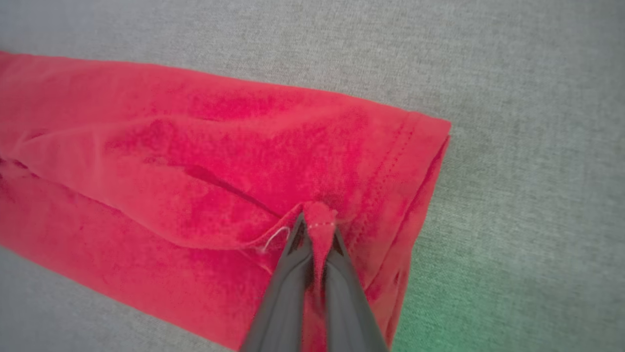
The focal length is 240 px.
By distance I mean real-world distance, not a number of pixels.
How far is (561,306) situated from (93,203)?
23.4 centimetres

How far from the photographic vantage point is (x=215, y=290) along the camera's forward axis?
11.2 cm

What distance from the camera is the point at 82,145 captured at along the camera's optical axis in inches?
5.15

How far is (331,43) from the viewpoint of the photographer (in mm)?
134

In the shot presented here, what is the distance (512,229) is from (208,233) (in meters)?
0.131

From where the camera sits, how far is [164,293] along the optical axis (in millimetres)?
119

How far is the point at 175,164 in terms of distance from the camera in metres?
0.120

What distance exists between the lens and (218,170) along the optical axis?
4.54 inches

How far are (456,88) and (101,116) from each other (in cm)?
20.3

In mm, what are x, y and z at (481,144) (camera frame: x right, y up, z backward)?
(77, 14, -108)

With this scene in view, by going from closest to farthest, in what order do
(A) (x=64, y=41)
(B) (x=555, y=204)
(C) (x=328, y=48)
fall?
(B) (x=555, y=204)
(C) (x=328, y=48)
(A) (x=64, y=41)

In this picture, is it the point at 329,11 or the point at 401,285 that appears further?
the point at 329,11

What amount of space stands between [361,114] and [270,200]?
56 mm

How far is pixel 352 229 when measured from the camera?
0.099 m

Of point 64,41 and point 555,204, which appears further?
point 64,41

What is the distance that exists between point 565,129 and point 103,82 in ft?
0.832

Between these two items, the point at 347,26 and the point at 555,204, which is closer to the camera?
the point at 555,204

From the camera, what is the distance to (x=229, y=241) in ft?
0.351

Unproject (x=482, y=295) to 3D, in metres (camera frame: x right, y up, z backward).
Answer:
(0.069, -0.049, -0.095)

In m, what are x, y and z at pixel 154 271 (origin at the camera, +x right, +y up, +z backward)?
(-0.082, -0.049, -0.122)

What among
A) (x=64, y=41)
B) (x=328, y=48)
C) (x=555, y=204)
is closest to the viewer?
(x=555, y=204)

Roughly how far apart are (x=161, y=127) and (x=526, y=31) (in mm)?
195

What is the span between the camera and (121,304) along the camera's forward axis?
126 millimetres
